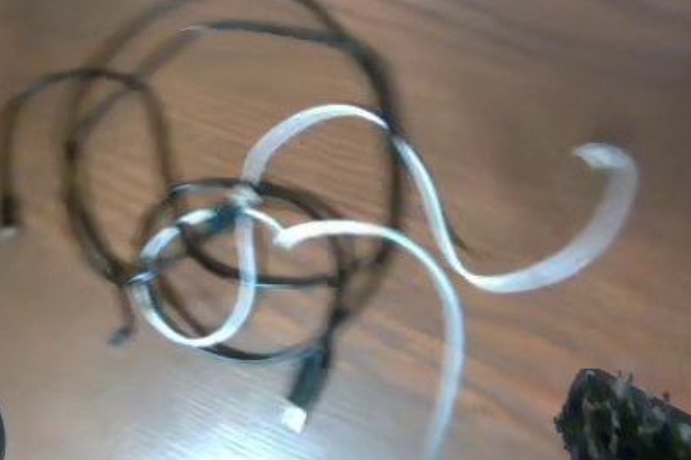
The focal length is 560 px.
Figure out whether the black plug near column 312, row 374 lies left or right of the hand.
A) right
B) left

A) right

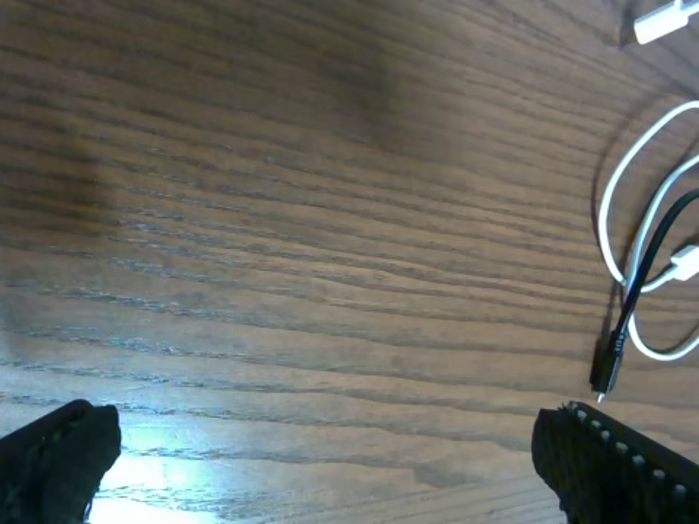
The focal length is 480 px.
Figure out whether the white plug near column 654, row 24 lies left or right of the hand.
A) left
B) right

B) right

